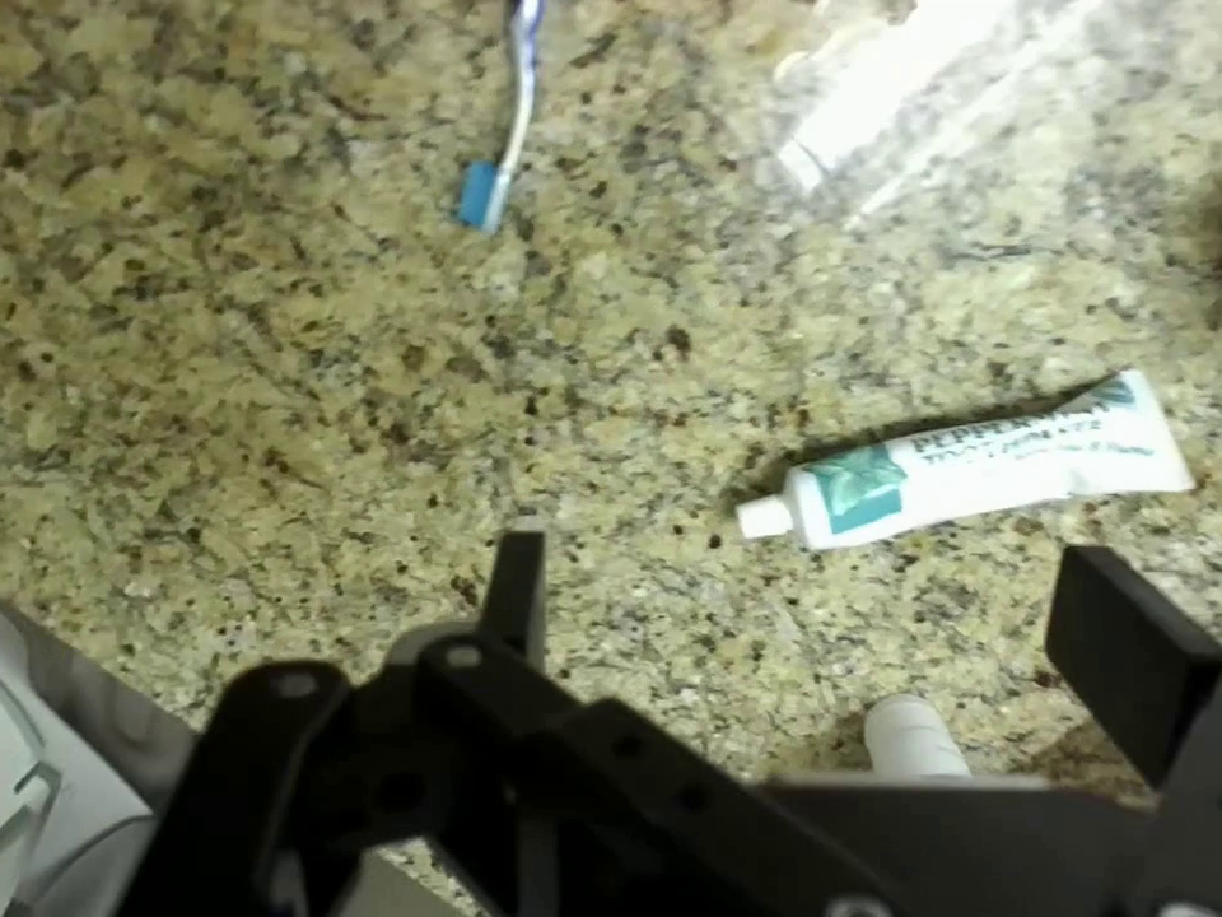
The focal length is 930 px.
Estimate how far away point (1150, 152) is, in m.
0.343
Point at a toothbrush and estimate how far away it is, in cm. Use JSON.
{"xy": [485, 189], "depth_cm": 34.2}
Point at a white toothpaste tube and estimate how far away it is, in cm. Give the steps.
Location: (1085, 450)
Opposite edges: (783, 492), (1168, 428)
Size in the image = sqrt((1168 - 783)^2 + (492 - 428)^2) = 390 px
True size ≈ 14.8 cm
Depth = focal length * true size / size in the image = 930 * 14.8 / 390 = 35.3 cm
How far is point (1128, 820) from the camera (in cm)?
9.2
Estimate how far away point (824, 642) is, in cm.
43.3
